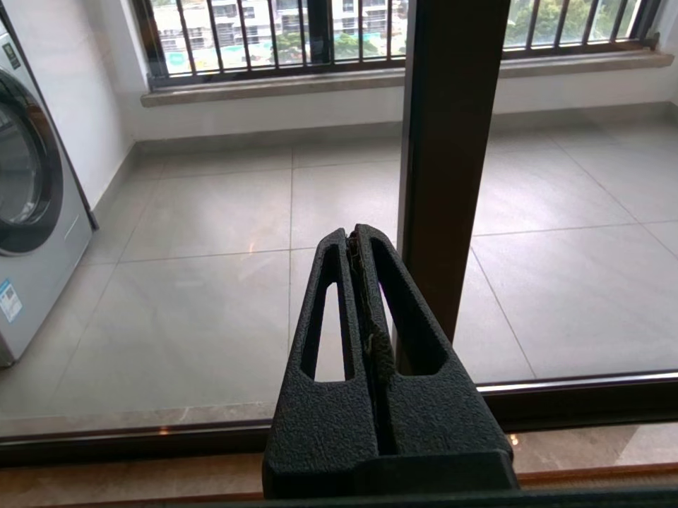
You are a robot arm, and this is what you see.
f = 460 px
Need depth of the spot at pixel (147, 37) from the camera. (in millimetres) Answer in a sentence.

The distance between the lens and the spot at pixel (147, 37) is 1912 mm.

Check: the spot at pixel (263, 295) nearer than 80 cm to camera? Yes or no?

no

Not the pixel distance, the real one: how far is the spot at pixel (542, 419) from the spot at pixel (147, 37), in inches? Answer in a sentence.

The actual distance between the spot at pixel (542, 419) and the spot at pixel (147, 37) is close to 80.0 in.

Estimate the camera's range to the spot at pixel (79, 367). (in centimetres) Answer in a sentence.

The z-distance from the camera to the spot at pixel (79, 367) is 120.4 cm.

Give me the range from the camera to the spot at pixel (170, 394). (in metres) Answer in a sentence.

The spot at pixel (170, 394) is at a depth of 1.133 m.

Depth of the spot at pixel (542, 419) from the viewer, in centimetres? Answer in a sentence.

The distance between the lens and the spot at pixel (542, 419) is 104.8 cm.

